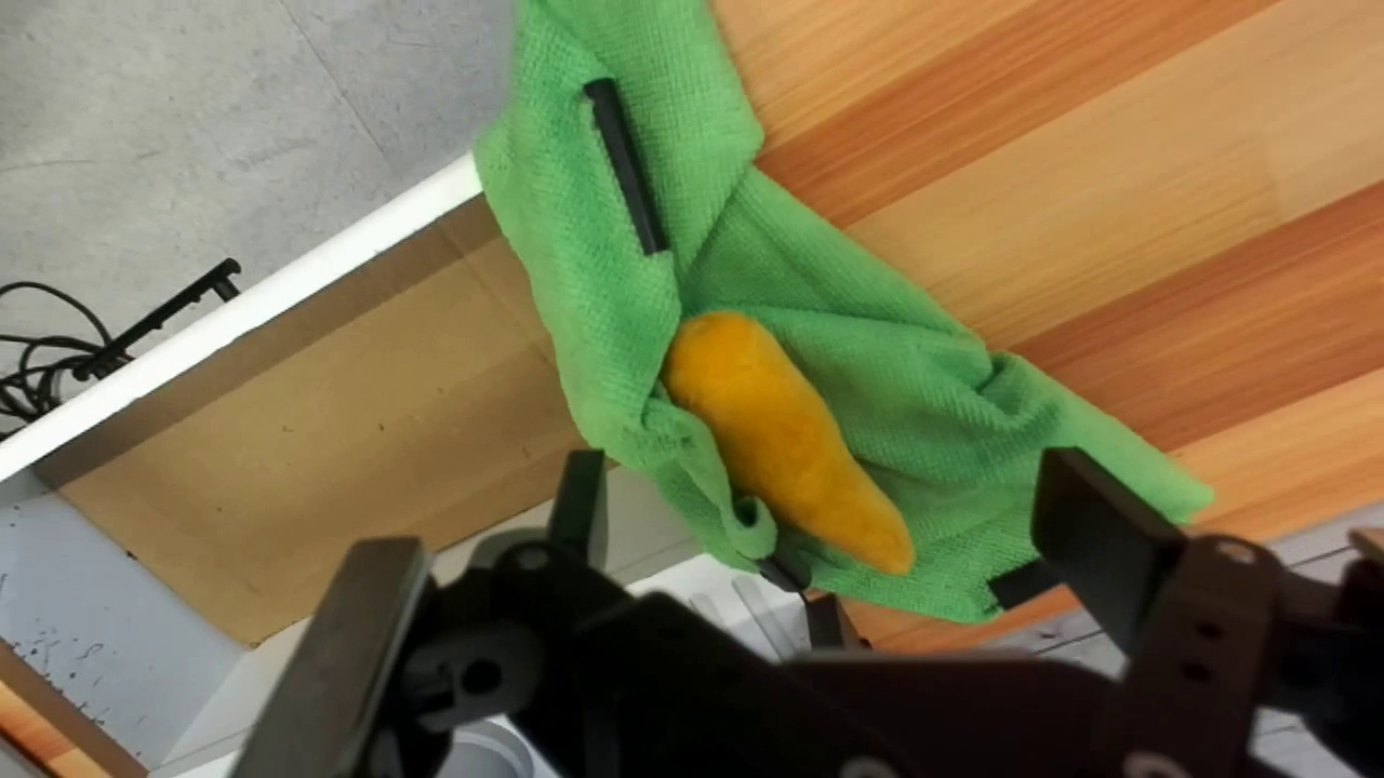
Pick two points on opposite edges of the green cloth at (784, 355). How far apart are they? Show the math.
Real size ≈ 22.0 cm
Endpoints: (511, 90), (1006, 571)
Size in the image = √((1006 - 511)² + (571 - 90)²) = 690 px
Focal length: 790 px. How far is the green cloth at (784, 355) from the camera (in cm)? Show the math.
Depth = focal length · real size / size in the image = 790 · 22.0 / 690 = 25.2 cm
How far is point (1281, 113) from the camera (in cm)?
22.3
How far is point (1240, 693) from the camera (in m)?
0.082
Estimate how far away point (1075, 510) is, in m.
0.146
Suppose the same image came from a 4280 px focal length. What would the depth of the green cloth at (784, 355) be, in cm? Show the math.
Depth = focal length · real size / size in the image = 4280 · 22.0 / 690 = 136.5 cm
